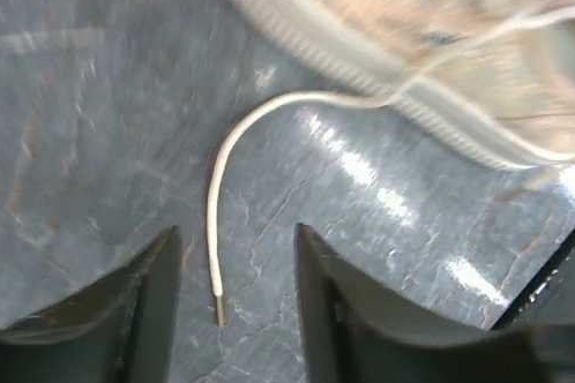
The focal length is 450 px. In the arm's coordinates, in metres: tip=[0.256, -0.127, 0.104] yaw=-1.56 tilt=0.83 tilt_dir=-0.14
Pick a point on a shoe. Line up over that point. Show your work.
Shoe: at (408, 29)
Spot straight below the gripper: (210, 205)
Gap right in the image ~ 0.085 m
Gap up in the image ~ 0.082 m
Image right, in the arm's axes = (cos(yaw), sin(yaw)) = (cos(-1.56), sin(-1.56)) = (0.011, -1.000)
Image up, in the arm's axes = (-sin(yaw), cos(yaw)) = (1.000, 0.011)
Move = gap right * image right + gap up * image up = 0.085 * (0.011, -1.000) + 0.082 * (1.000, 0.011) = (0.083, -0.084) m
Goal = tip + move = (0.256, -0.127) + (0.083, -0.084) = (0.339, -0.211) m
Length of the move = sqrt(0.083**2 + (-0.084)**2) = 0.118 m
Lined up already (within 0.02 m)? 0.118 >= 0.02, so no
